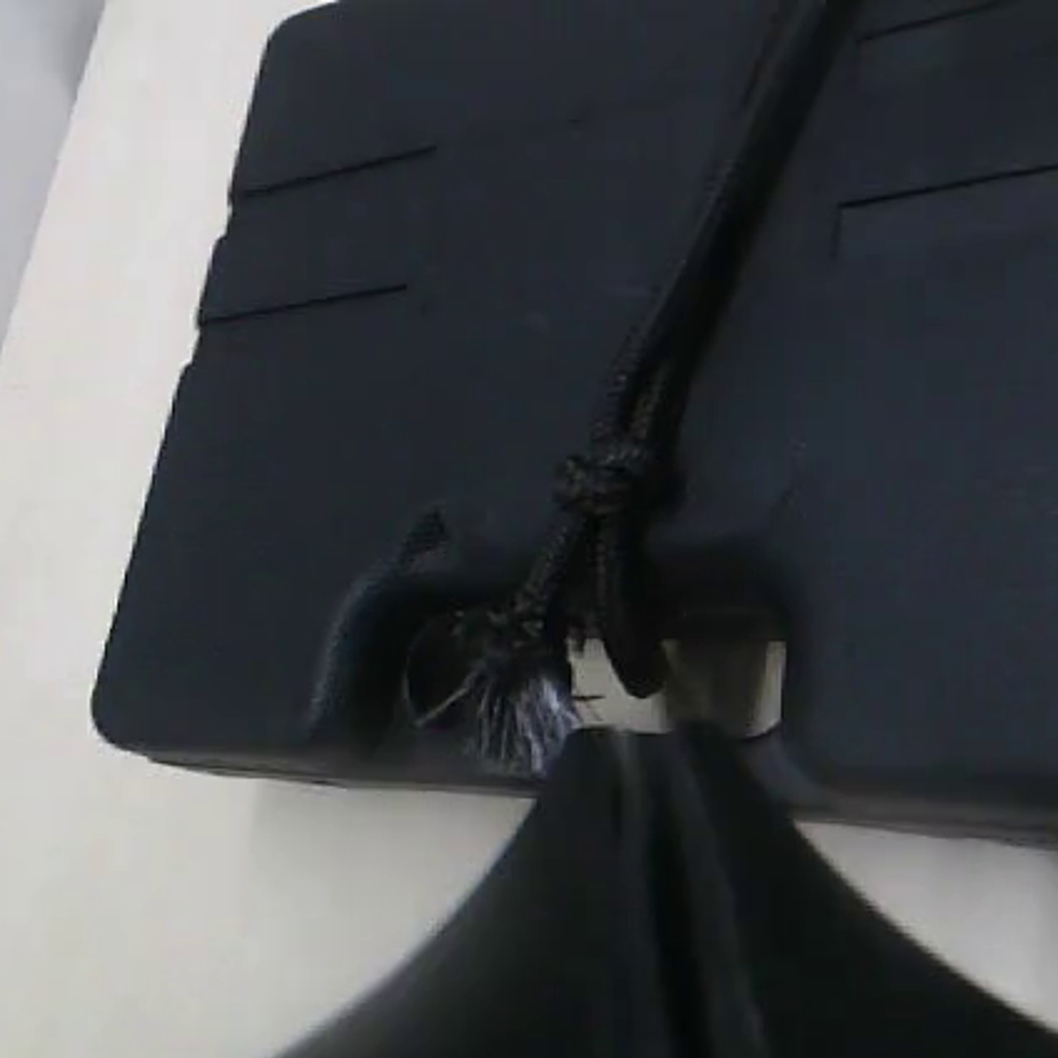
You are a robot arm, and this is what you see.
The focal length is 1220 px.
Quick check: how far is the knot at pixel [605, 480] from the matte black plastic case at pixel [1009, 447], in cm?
Approx. 7.1 cm.
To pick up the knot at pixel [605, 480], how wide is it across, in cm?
Approx. 1.3 cm.
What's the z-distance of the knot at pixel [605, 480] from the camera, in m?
Approx. 0.226 m.
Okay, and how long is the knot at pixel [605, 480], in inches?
Approx. 0.7 in.
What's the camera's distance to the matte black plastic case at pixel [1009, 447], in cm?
Approx. 20.4 cm.
